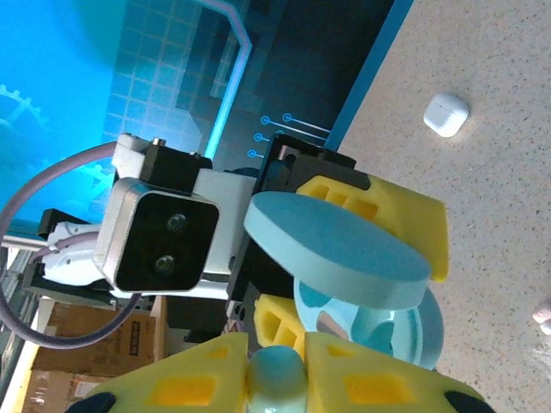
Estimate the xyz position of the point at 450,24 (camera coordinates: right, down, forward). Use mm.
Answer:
(233, -242, 511)

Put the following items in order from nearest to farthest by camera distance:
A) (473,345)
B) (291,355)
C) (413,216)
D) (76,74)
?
1. (291,355)
2. (413,216)
3. (473,345)
4. (76,74)

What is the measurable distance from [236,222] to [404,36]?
0.538 meters

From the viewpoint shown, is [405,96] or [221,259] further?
[405,96]

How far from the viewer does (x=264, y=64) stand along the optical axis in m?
0.686

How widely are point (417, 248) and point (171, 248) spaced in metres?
0.093

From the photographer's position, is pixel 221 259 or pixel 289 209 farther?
pixel 221 259

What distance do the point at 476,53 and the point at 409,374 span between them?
49.4 centimetres

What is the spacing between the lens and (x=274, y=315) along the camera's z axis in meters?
0.159

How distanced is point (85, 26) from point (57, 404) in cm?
177.2

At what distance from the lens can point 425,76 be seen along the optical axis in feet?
1.758

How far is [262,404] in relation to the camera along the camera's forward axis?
0.275 feet

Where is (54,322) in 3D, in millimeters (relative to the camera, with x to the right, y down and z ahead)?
(-1080, 569, 1857)

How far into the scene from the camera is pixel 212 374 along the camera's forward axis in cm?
7.0

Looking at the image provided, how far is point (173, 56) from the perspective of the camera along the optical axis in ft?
2.124

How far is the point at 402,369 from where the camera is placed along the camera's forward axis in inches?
2.77

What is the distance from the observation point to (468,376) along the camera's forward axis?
14.90 inches

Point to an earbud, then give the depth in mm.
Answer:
(276, 378), 83 mm
